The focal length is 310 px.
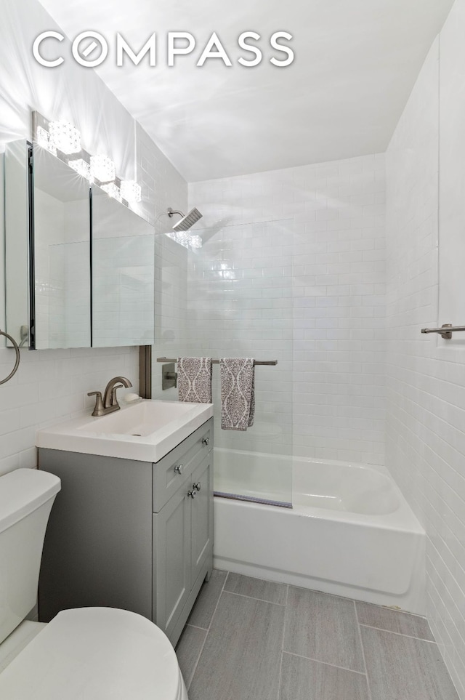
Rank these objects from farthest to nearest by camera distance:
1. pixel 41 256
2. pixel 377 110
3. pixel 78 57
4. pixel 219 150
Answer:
pixel 219 150 > pixel 377 110 > pixel 78 57 > pixel 41 256

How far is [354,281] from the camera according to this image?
7.82 feet

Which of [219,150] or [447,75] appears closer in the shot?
[447,75]

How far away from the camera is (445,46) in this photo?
133cm

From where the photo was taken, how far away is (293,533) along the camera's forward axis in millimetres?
1671

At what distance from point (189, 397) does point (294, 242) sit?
1.47m

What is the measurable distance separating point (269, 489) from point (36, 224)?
69.9 inches

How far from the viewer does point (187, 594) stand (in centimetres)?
139

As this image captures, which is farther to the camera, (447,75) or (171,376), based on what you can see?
(171,376)

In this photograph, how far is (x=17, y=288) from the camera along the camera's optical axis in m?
1.16

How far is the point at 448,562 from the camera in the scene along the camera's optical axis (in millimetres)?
1268

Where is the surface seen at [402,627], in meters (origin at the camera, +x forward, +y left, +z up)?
(1.43, -0.78, -1.27)

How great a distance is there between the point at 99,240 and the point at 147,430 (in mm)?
1017

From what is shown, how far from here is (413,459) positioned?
5.58 ft

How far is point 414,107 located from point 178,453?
214 centimetres

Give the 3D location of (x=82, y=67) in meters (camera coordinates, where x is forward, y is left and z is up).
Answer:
(1.51, 0.72, 1.36)

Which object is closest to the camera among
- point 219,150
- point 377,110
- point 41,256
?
point 41,256

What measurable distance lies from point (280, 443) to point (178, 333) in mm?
963

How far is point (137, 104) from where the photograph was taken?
5.90ft

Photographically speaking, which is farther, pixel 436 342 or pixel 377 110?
pixel 377 110

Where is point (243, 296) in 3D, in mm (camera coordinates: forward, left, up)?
(1974, -66, 333)

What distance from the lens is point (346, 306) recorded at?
2406mm

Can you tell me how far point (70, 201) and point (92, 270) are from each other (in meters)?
0.29
